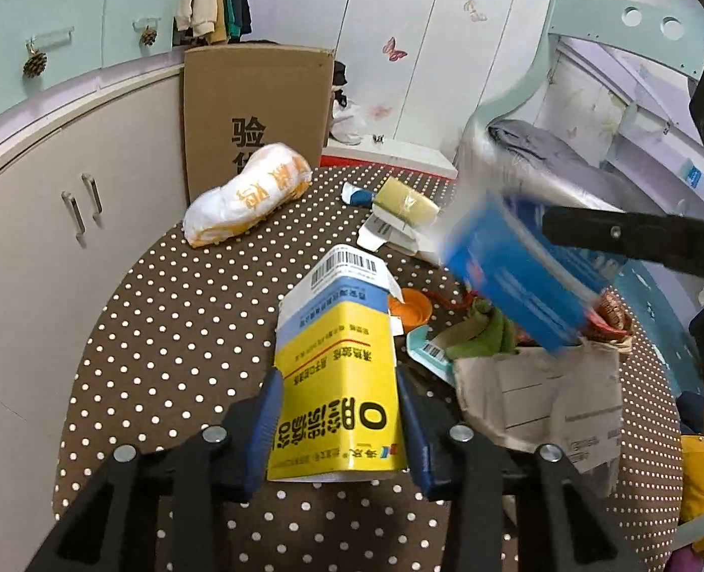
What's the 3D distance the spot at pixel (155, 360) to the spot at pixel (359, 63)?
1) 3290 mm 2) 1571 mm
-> 2
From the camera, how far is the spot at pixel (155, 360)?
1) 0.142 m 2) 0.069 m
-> 1
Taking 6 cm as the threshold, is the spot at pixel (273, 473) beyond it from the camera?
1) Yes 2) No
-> 1
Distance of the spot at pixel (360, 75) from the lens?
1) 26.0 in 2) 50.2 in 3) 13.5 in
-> 2
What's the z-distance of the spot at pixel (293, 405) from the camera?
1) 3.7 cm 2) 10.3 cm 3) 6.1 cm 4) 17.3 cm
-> 2
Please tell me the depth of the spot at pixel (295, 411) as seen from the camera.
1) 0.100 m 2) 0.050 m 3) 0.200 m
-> 1
